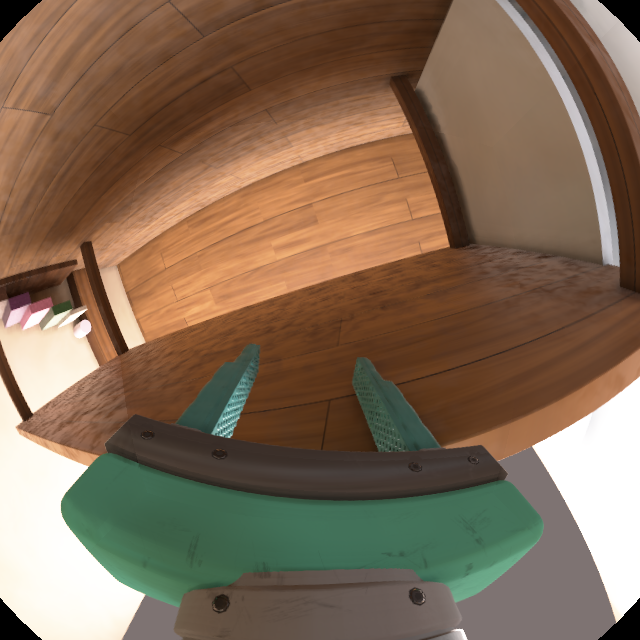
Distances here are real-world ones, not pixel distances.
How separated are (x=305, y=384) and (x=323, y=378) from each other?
0.066 feet

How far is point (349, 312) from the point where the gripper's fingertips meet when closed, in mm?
275

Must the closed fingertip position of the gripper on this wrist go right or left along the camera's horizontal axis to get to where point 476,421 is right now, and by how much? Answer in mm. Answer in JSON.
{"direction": "right", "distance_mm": 111}

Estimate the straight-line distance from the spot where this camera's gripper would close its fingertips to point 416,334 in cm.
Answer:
15.1

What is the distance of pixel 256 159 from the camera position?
1.121m

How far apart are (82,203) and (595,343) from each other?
1.412 metres

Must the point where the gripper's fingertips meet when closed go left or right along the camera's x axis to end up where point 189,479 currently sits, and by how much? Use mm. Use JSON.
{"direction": "left", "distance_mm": 23}

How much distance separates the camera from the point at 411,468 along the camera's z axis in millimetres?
65

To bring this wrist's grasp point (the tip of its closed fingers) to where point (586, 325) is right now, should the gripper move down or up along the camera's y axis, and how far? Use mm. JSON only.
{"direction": "up", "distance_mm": 31}

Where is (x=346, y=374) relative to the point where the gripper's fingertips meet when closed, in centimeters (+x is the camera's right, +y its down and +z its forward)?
(3.8, 1.9, 5.2)

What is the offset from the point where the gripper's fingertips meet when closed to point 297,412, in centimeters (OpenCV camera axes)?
(-1.0, 4.6, 1.4)

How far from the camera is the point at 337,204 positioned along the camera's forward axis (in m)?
1.458

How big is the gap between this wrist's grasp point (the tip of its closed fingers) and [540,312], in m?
0.265

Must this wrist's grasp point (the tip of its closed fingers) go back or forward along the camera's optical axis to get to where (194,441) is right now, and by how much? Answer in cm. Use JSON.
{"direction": "back", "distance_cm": 14.1}

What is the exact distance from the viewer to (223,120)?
0.660 meters

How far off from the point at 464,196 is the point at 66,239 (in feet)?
5.896

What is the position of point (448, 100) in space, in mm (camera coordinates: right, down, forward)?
(383, -655, 492)

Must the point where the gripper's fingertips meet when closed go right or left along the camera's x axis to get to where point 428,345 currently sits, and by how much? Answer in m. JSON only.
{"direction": "right", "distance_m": 0.125}

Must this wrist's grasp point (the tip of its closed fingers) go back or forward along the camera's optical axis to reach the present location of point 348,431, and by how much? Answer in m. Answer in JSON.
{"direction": "back", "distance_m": 0.031}

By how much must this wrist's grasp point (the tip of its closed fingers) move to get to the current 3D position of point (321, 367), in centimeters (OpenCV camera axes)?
(1.2, 1.8, 8.6)
